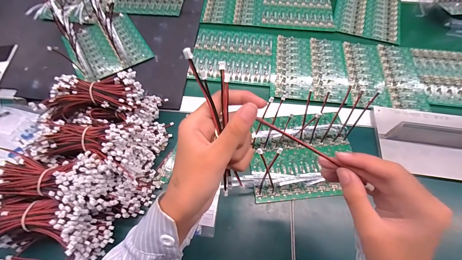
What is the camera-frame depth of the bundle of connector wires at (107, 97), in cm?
42.3
